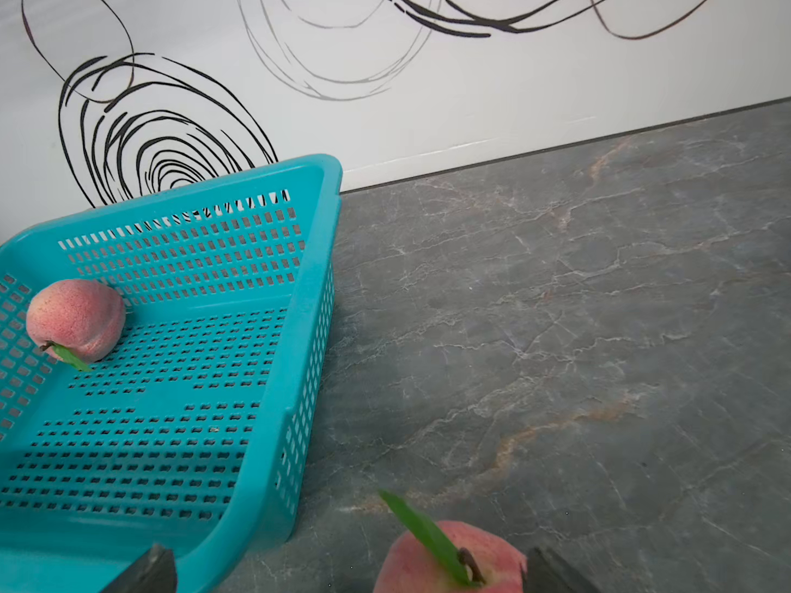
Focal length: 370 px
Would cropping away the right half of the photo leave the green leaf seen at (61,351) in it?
Yes
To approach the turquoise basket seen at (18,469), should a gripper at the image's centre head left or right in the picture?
Left
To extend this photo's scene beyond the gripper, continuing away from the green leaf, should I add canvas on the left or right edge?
Right
